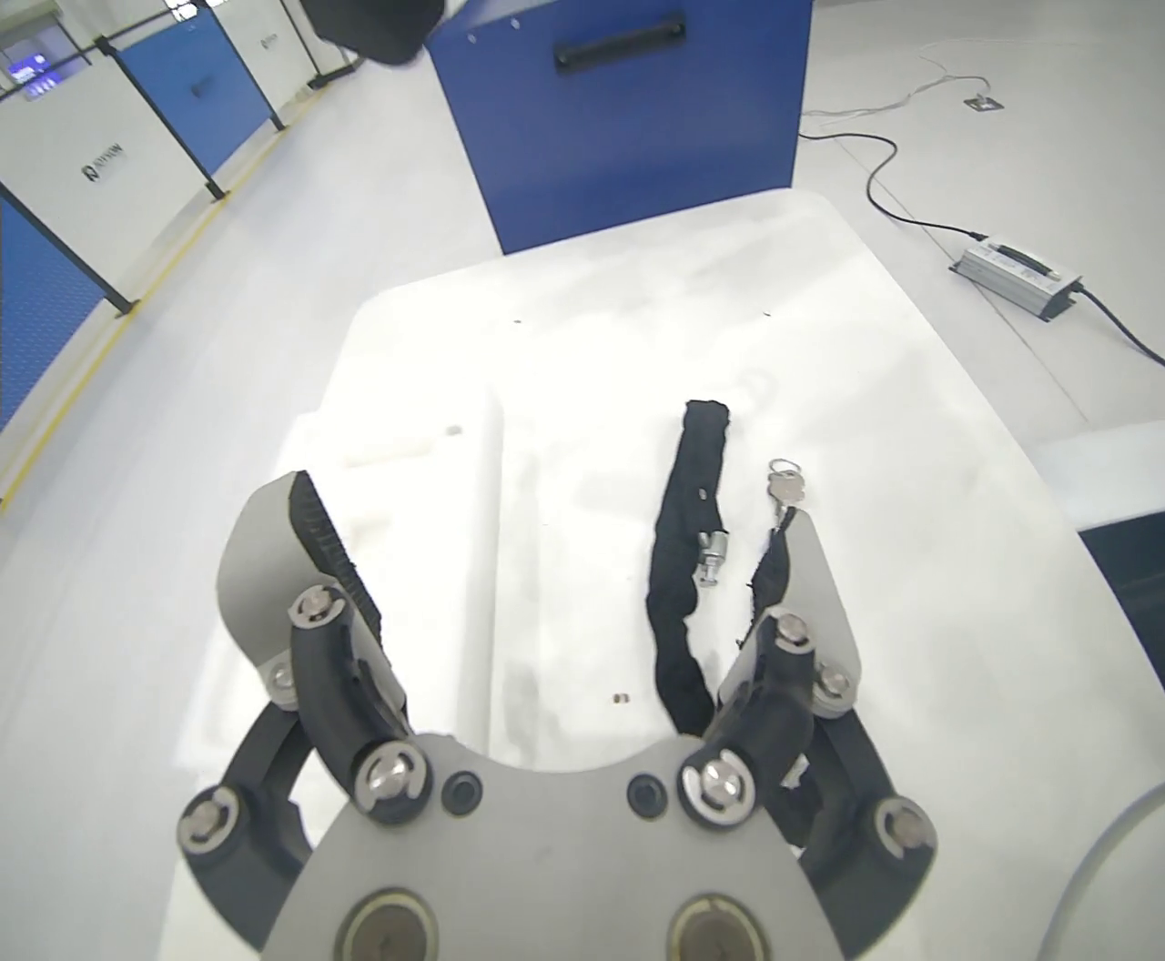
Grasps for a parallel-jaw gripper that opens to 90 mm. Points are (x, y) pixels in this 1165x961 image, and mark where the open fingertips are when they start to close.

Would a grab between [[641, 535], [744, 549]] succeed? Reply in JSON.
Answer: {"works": true}

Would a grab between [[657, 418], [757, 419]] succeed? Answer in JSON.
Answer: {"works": false, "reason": "off_balance"}

